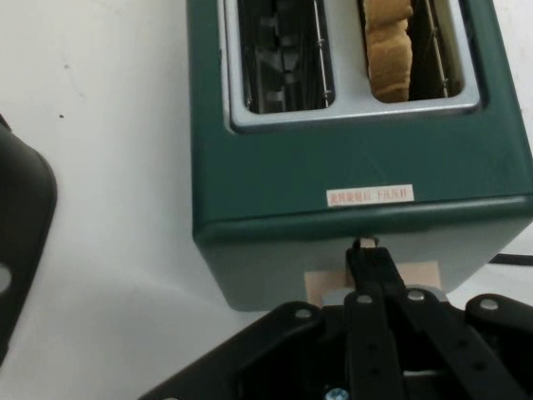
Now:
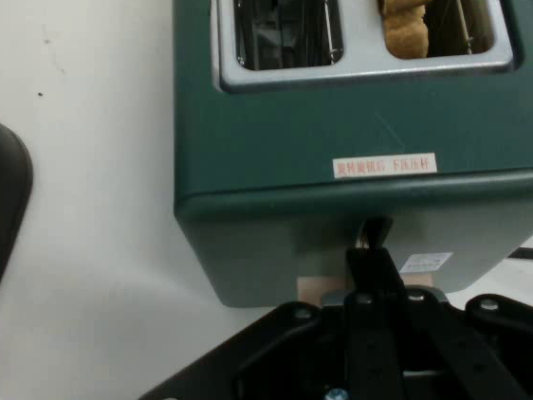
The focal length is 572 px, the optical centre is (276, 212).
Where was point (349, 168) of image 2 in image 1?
[340, 197]
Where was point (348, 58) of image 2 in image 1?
[339, 101]
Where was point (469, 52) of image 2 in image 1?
[445, 92]
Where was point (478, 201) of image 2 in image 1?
[450, 224]
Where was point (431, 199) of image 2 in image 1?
[410, 223]
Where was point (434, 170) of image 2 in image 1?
[412, 198]
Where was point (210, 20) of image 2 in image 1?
[220, 68]
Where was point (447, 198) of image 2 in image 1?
[423, 222]
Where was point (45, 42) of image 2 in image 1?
[64, 67]
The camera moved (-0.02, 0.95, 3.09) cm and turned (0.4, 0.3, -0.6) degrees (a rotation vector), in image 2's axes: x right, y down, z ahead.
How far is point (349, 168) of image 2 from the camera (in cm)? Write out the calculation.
Same point in image 1: (340, 197)
Lens distortion: small
With the camera's turn undone = (340, 197) rotated by (-0.4, -0.3, 0.6) degrees = (337, 202)
Parallax in y = 202 - 168 = 34 px
Pixels from centre = 202 - 212 = -10 px
Depth = (focal length × move down - pixels from centre × move ahead) / parallax = (572 × 0.95 - (-10) × 3.09) / 34 = (543.4 - (-30.9)) / 34 = 574.3 / 34 = 16.9 cm
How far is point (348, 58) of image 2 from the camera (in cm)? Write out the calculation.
Same point in image 1: (339, 101)
Lens distortion: small
With the camera's turn undone = (339, 101) rotated by (-0.4, -0.3, 0.6) degrees = (337, 106)
Parallax in y = 106 - 58 = 48 px
Pixels from centre = 106 - 212 = -106 px
Depth = (focal length × move down - pixels from centre × move ahead) / parallax = (572 × 0.95 - (-106) × 3.09) / 48 = (543.4 - (-327.54)) / 48 = 870.94 / 48 = 18.1 cm
